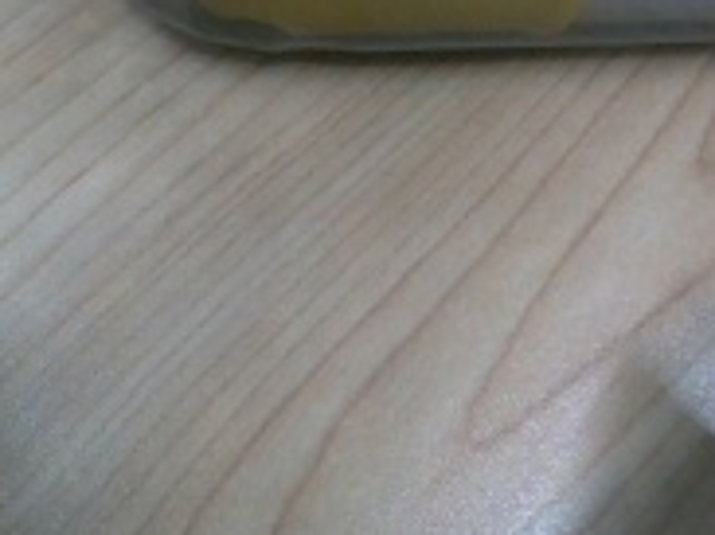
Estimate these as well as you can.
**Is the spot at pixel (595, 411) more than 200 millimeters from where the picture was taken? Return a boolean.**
false

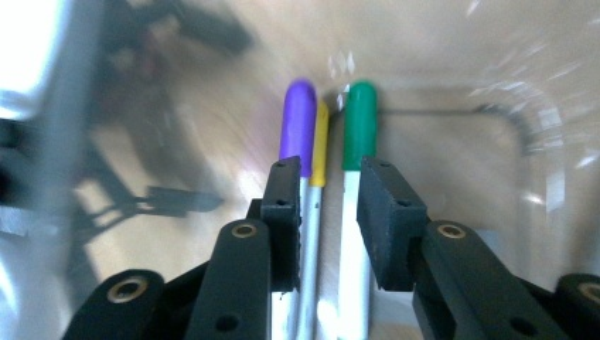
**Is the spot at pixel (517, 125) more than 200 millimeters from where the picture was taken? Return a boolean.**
false

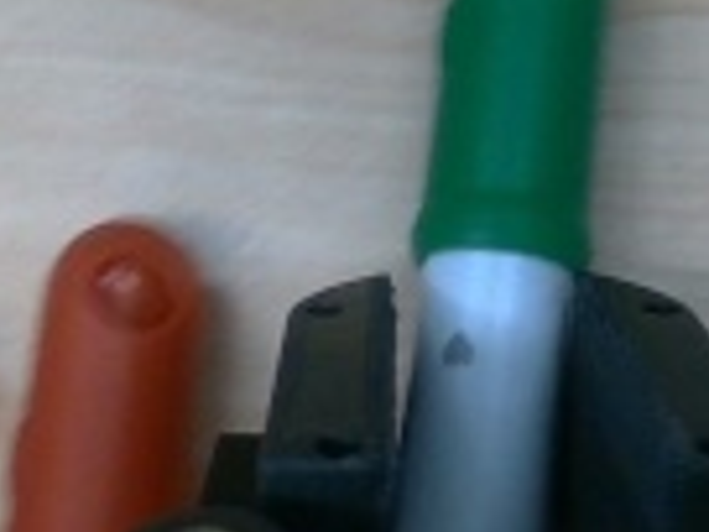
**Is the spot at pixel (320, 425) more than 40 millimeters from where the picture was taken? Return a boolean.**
true

